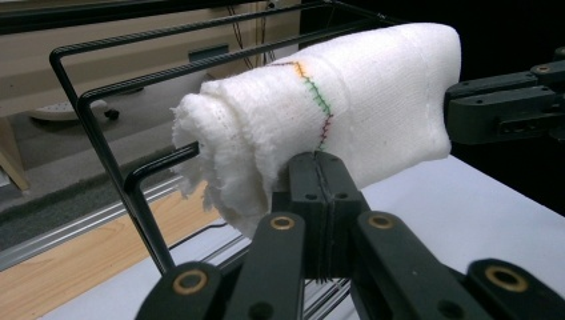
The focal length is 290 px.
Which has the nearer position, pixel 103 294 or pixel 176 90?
pixel 103 294

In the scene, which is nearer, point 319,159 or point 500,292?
point 500,292

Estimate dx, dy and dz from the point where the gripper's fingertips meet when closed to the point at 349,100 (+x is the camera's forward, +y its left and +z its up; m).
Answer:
(0.005, -0.018, 0.032)

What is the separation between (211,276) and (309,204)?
3.3 centimetres

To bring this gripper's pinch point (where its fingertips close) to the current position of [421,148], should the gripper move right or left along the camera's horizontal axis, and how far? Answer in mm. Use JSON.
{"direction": "right", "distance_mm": 63}

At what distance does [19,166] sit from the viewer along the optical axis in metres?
1.222

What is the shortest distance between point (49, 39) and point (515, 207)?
1.379m

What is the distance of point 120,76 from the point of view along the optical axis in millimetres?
1202

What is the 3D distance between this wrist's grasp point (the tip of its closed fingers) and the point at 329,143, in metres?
0.017

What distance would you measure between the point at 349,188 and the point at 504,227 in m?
0.441

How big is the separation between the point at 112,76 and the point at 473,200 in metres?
1.306

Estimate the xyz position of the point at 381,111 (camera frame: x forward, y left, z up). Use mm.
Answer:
(129, -44, 22)

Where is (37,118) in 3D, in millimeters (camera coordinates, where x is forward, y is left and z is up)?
(1441, 1231, 212)

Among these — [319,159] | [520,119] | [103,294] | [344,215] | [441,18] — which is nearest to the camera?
[344,215]

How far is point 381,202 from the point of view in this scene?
0.427 meters

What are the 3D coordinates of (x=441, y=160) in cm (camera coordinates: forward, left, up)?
(50.7, -28.0, -0.1)

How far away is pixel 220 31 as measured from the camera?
1.385m

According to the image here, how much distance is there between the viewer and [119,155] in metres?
1.371

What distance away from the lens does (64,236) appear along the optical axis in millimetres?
1027

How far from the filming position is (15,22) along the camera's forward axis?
0.664 metres

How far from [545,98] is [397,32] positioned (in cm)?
7.4

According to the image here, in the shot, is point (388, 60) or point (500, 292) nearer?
point (500, 292)

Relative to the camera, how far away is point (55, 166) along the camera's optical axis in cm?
129.6

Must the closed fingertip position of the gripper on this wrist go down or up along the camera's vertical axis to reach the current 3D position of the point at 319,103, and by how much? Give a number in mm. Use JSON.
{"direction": "up", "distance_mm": 29}

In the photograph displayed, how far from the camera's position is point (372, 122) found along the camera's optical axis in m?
0.127

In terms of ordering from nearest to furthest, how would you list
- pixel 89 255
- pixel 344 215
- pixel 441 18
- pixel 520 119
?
1. pixel 344 215
2. pixel 520 119
3. pixel 89 255
4. pixel 441 18

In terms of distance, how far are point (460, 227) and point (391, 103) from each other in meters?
0.353
